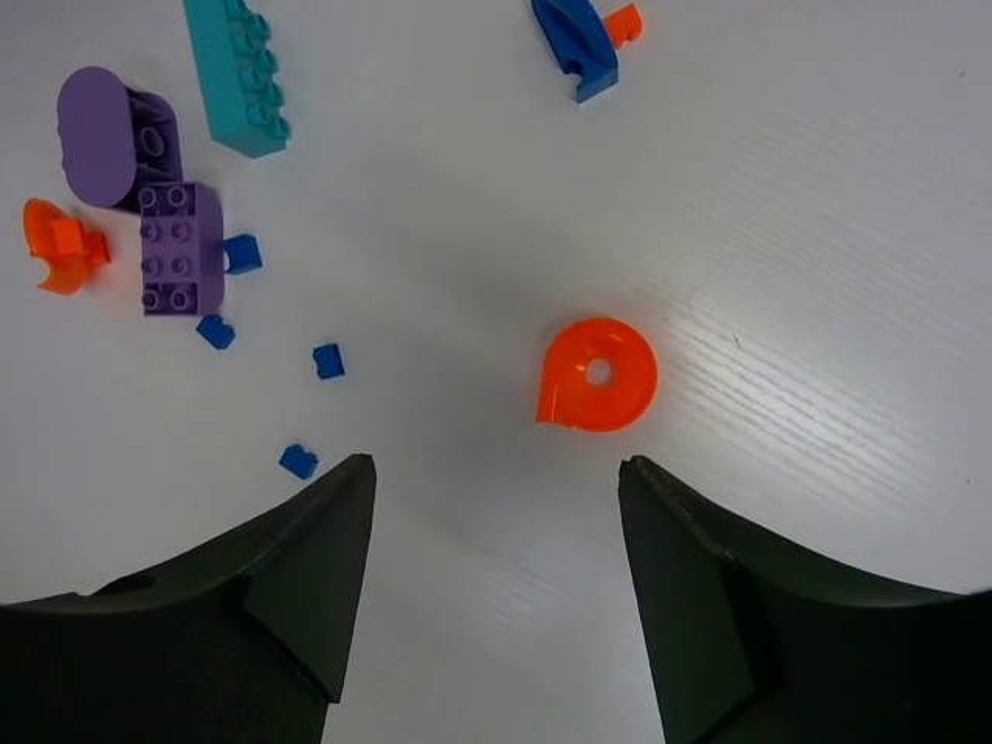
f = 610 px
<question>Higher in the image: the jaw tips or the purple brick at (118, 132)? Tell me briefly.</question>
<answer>In the image, the purple brick at (118, 132) appears higher than the jaw tips.</answer>
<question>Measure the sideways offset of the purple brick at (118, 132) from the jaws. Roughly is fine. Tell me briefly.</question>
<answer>It's 171 millimeters to the left.</answer>
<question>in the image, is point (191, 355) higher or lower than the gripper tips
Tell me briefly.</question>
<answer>Point (191, 355) is higher in the image.</answer>
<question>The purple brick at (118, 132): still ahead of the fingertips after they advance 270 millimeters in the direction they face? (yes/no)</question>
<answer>No</answer>
